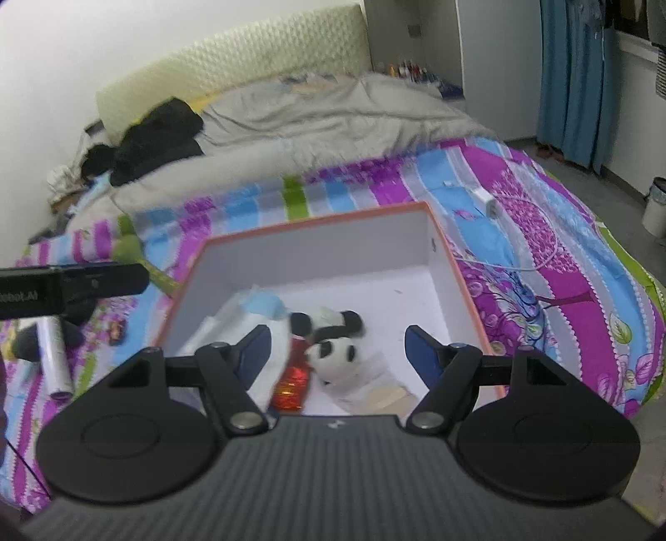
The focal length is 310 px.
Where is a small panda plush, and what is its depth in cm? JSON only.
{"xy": [334, 359], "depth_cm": 31.5}
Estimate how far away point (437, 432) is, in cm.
5.8
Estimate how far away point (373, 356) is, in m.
0.367
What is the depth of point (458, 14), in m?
1.198
